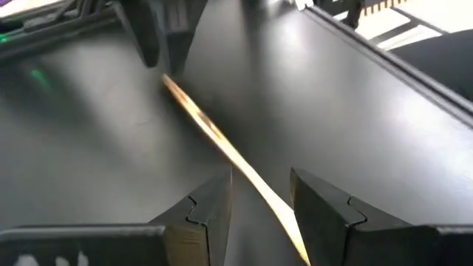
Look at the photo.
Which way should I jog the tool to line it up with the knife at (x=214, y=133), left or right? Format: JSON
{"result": "left"}

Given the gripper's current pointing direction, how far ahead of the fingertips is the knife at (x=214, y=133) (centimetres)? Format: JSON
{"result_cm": 6.9}

